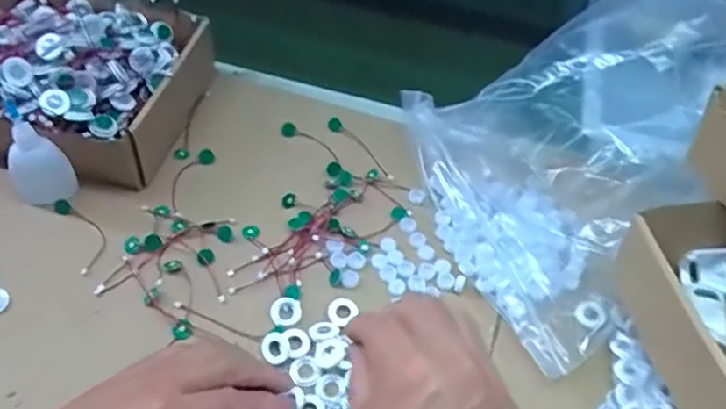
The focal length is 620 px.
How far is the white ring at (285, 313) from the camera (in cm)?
47.8
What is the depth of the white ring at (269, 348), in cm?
45.7
